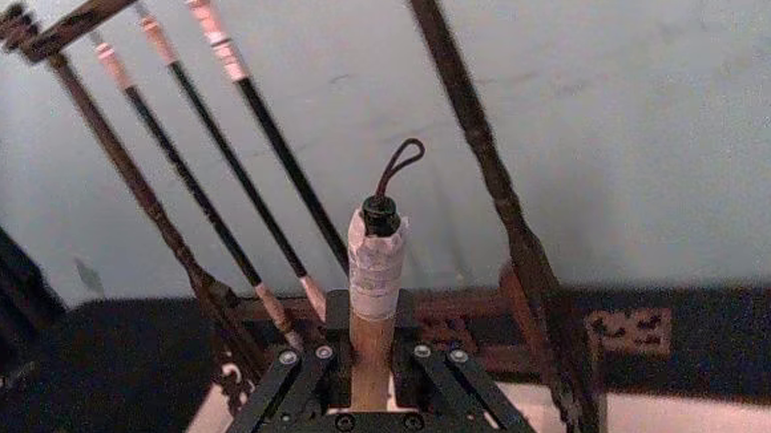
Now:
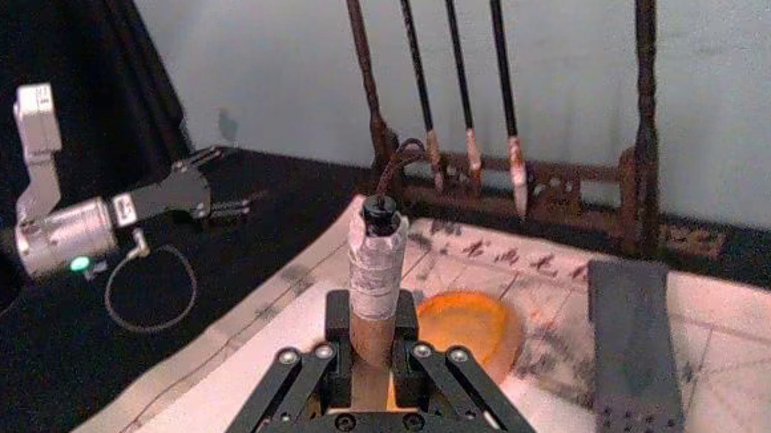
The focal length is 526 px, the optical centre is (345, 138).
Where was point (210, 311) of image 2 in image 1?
out of view
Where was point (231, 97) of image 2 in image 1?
[80, 244]
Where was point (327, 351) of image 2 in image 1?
on the gripper
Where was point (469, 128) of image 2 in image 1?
[301, 273]
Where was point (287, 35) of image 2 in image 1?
[106, 165]
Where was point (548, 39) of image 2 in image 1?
[383, 112]
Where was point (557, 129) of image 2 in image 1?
[434, 214]
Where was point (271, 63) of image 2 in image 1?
[103, 199]
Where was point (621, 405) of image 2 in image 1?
out of view
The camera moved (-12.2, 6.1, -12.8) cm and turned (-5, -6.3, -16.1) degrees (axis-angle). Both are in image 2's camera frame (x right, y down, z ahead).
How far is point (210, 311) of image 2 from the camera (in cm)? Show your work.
Match in image 1: out of view, so can't triangulate
Depth by eye ≈ 55.5 cm
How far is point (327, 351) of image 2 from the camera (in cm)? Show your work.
Match in image 1: it moves with the camera, so can't triangulate
Depth by eye ≈ 13.5 cm
